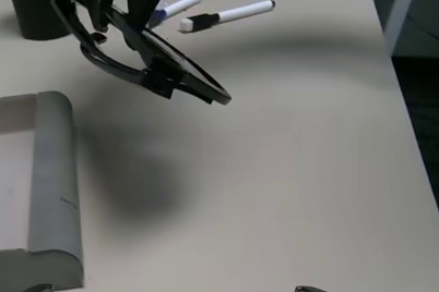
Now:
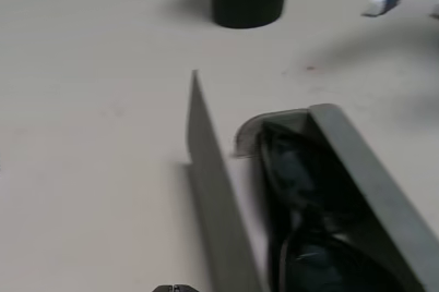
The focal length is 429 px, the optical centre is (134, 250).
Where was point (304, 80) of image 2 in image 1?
[74, 76]
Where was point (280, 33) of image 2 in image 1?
[69, 43]
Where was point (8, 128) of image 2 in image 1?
out of view
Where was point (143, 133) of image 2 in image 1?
out of view
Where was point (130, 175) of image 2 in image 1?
out of view
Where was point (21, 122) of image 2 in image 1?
out of view
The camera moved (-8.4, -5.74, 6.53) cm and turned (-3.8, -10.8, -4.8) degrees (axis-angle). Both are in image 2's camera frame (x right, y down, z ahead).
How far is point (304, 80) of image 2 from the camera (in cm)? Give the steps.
In image 1: (74, 76)
Lens distortion: small
Corrected for the turn = (74, 76) rotated by (3.8, 10.8, 4.8) degrees = (171, 42)
Shift in x = 171 − 304 = -133 px
Pixels from centre = 171 − 134 = 37 px
Depth = (focal length × move right − pixels from centre × move ahead) ÷ shift = (429 × (-8.4) − 37 × 6.53) ÷ (-133) = (-3603.6 − 241.61) ÷ (-133) = -3845.21 ÷ (-133) = 28.9 cm
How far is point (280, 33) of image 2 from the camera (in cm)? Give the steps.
In image 1: (69, 43)
Lens distortion: small
Corrected for the turn = (69, 43) rotated by (3.8, 10.8, 4.8) degrees = (169, 7)
Shift in x = 169 − 280 = -111 px
Pixels from centre = 169 − 134 = 35 px
Depth = (focal length × move right − pixels from centre × move ahead) ÷ shift = (429 × (-8.4) − 35 × 6.53) ÷ (-111) = (-3603.6 − 228.55) ÷ (-111) = -3832.15 ÷ (-111) = 34.5 cm
